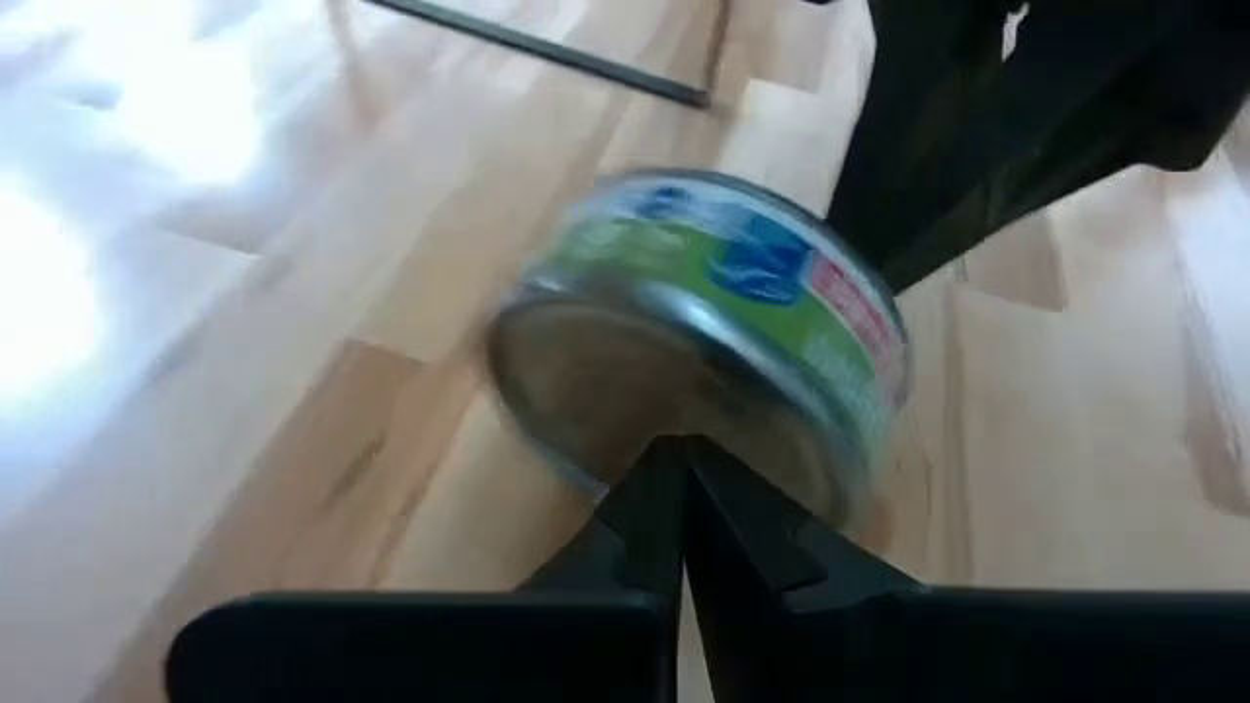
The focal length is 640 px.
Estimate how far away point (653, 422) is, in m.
0.115
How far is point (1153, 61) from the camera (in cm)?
10.6
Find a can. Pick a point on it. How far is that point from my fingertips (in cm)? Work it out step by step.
Where the fingertips would meet: at (687, 468), depth ≈ 11.0 cm
Can: at (700, 321), depth ≈ 9.6 cm
Ahead = object depth − fingertip depth = 9.6 − 11.0 = -1.4 cm
Right of the fingertips ≈ 0.1 cm
Down from the fingertips ≈ -2.5 cm
Straight-line distance = √(ahead² + right² + down²) = √((-1.4)² + 0.1² + (-2.5)²) = 2.9 cm
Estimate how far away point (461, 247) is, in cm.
21.3
